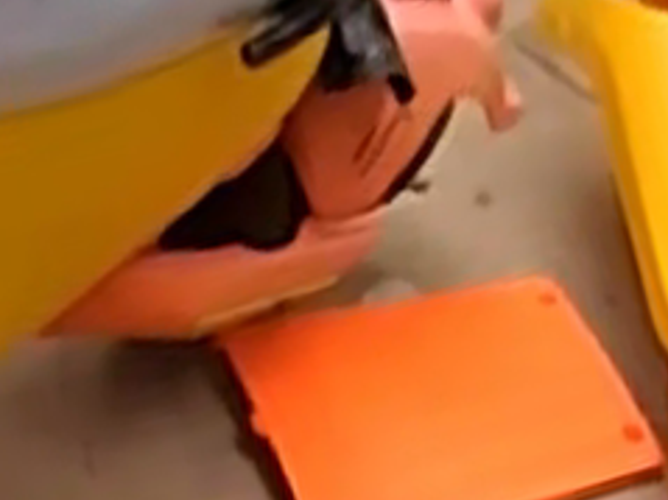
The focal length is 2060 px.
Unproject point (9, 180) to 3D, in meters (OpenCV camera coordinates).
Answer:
(-0.205, -0.044, 1.293)

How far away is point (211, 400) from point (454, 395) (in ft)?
0.70

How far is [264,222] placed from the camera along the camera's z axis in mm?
1583

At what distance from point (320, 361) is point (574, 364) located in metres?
0.22

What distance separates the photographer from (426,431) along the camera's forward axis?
178.2 centimetres

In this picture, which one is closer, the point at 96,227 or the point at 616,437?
the point at 96,227

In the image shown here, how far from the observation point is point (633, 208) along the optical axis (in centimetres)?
185.6

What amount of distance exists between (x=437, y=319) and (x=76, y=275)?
20.42 inches

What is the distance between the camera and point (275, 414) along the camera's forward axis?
183.5cm

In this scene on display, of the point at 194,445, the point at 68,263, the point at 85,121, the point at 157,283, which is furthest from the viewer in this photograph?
the point at 194,445

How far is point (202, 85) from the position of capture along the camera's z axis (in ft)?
4.17

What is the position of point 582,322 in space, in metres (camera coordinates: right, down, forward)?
(0.219, 0.064, 1.862)

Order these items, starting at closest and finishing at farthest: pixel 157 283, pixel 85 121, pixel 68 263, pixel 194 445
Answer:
1. pixel 85 121
2. pixel 68 263
3. pixel 157 283
4. pixel 194 445

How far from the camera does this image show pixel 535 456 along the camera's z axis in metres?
1.77

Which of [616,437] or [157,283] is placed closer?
[157,283]

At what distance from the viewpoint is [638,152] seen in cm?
182.7

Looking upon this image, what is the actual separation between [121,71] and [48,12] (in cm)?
6.0

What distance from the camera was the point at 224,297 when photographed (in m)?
1.60

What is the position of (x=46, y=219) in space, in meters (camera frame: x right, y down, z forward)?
(-0.188, -0.020, 1.341)

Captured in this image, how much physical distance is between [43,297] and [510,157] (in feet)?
2.46

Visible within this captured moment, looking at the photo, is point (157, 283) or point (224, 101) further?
point (157, 283)

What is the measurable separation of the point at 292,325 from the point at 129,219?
48.5cm

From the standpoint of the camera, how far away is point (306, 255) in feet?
5.32
